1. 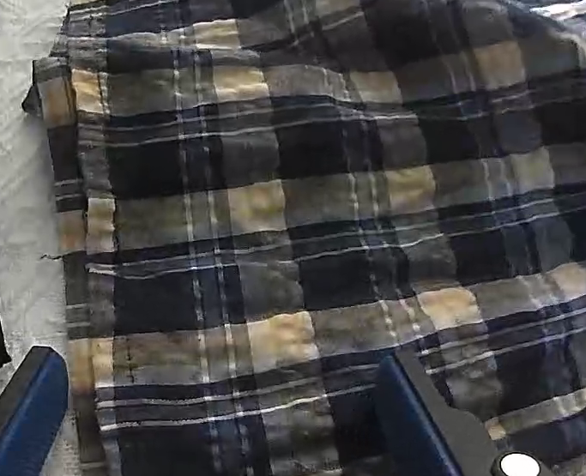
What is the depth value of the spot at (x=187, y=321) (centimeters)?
12.8
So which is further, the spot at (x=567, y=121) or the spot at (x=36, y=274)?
spot at (x=567, y=121)
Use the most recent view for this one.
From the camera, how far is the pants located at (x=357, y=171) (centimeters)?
15.6
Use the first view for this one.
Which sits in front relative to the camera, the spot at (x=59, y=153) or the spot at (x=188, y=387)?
spot at (x=188, y=387)
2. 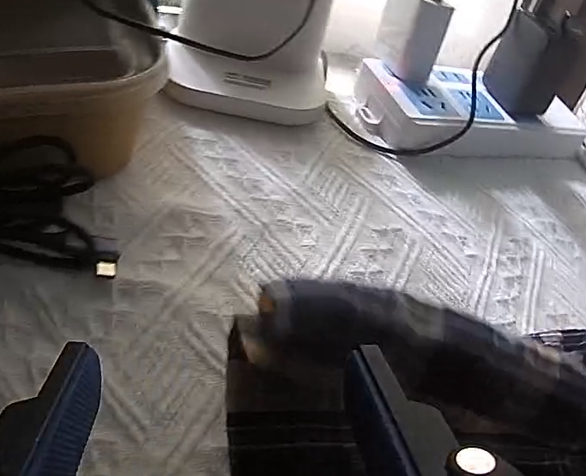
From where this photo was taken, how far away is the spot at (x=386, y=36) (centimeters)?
32.9
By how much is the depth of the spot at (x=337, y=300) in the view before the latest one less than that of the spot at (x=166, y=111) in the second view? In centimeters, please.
14.4
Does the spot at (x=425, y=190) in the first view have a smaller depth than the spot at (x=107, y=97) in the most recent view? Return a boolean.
True
